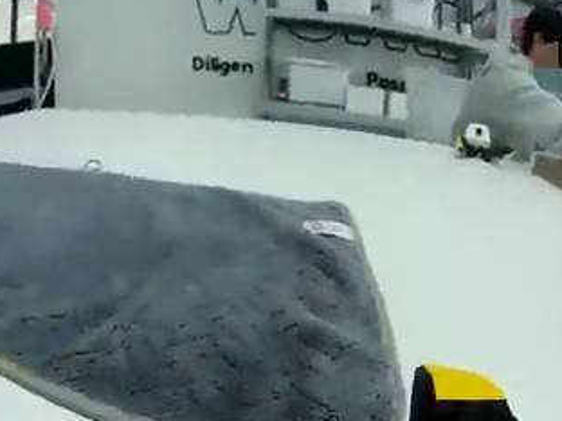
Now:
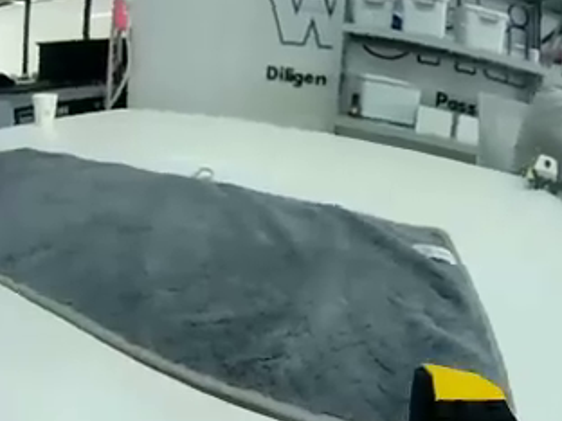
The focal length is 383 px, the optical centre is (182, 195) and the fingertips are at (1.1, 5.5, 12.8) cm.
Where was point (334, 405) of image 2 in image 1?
[155, 407]
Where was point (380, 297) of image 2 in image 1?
[245, 283]
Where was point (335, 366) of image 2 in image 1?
[167, 363]
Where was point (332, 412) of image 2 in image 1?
[151, 415]
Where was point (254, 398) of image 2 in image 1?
[69, 396]
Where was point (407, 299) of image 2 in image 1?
[278, 283]
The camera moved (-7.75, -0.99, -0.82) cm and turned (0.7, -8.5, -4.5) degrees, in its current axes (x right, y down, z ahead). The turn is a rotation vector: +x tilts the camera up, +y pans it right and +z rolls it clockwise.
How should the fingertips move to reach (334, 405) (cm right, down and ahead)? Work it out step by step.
Match in image 1: (155, 407)
Lens distortion: too large to triangulate
Depth ≈ 16.9 cm
Right of the camera ≈ 8.0 cm
Down from the camera ≈ 11.1 cm
From the fingertips = (right, down, depth) - fingertips = (8.0, 11.1, 16.9) - (1.1, 5.5, 12.8) = (6.9, 5.6, 4.1) cm
If I closed now, would that point be between the fingertips? no
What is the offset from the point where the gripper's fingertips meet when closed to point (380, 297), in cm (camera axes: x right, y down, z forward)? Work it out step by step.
Match in image 1: (245, 283)
Lens distortion: too large to triangulate
Depth ≈ 26.5 cm
Right of the camera ≈ 15.6 cm
Down from the camera ≈ 8.1 cm
From the fingertips = (right, down, depth) - fingertips = (15.6, 8.1, 26.5) - (1.1, 5.5, 12.8) = (14.5, 2.6, 13.7) cm
If I closed now, would that point be between the fingertips? no
